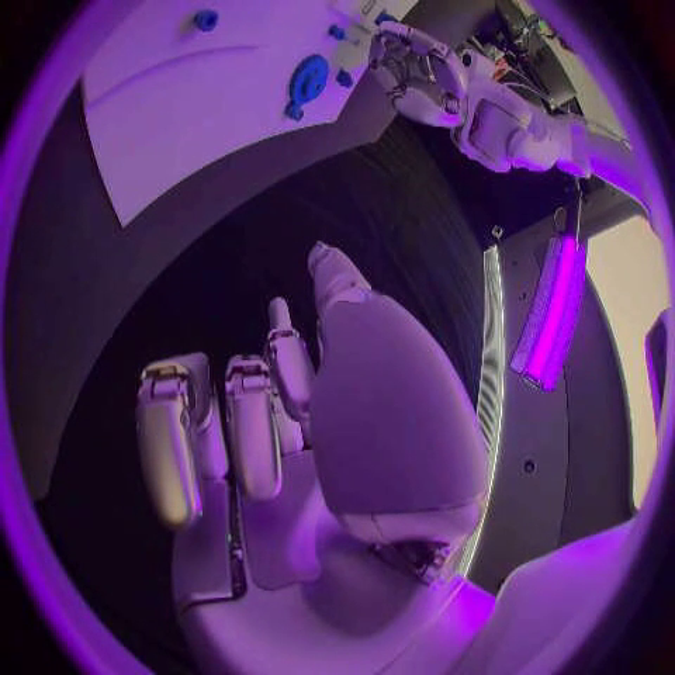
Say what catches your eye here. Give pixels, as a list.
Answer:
- board (183, 114)
- knob (310, 73)

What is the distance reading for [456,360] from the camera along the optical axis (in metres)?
1.20
